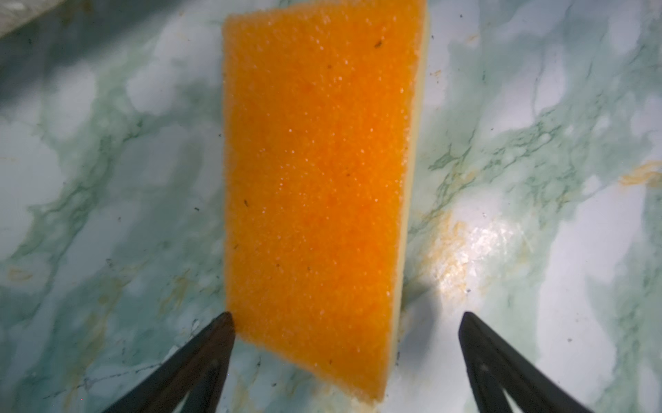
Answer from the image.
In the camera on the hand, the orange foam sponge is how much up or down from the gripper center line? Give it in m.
up by 0.089 m
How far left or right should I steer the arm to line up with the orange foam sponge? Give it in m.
left by 0.006 m
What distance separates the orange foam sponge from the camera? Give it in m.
0.079 m
